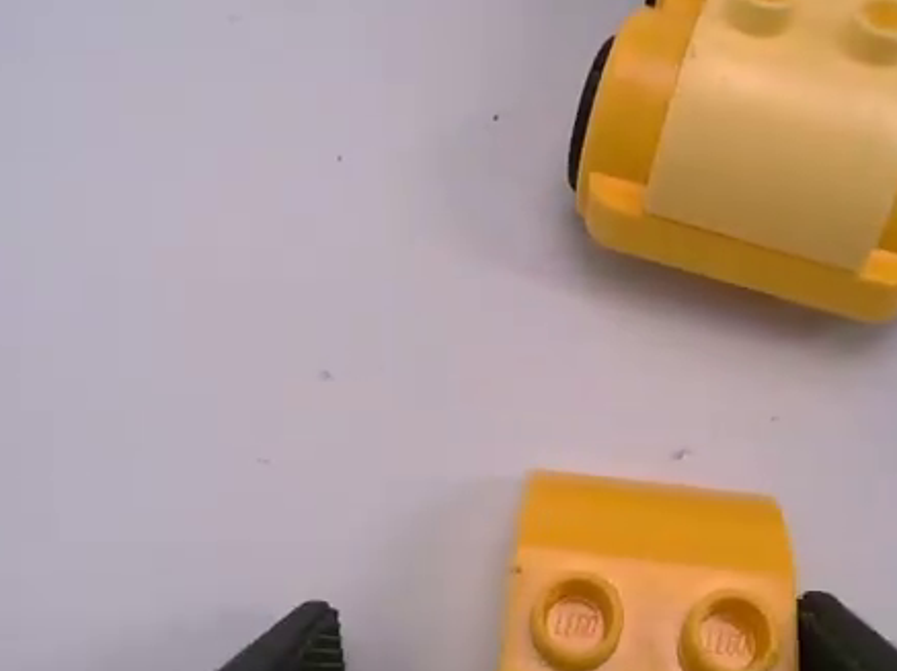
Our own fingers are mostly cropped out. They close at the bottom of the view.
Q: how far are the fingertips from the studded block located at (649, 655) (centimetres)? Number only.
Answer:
1.3
